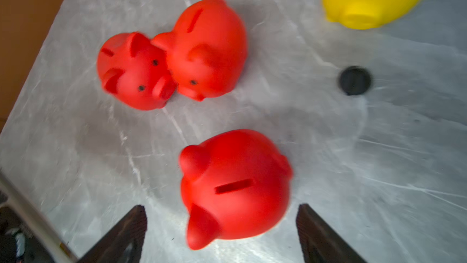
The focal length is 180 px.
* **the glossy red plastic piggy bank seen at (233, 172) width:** 112mm
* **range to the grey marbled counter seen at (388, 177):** 201mm
